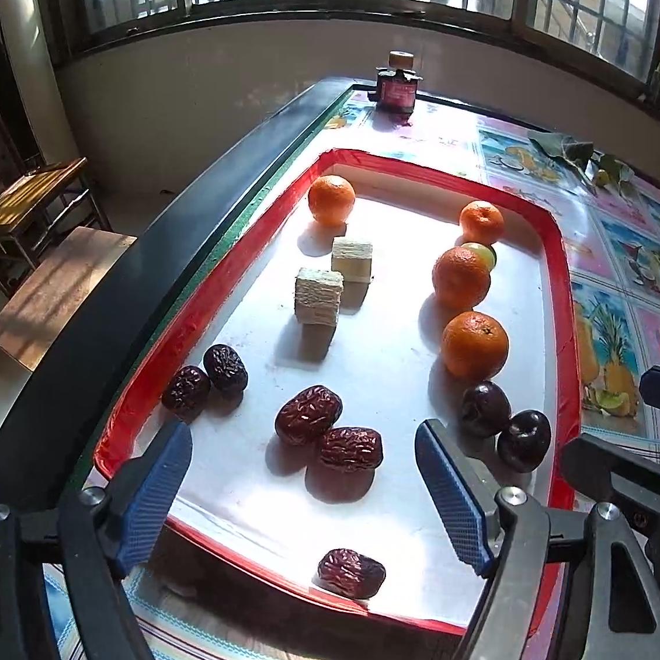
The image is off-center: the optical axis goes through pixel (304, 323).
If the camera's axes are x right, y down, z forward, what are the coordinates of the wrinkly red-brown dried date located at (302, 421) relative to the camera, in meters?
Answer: [-0.001, 0.041, 0.153]
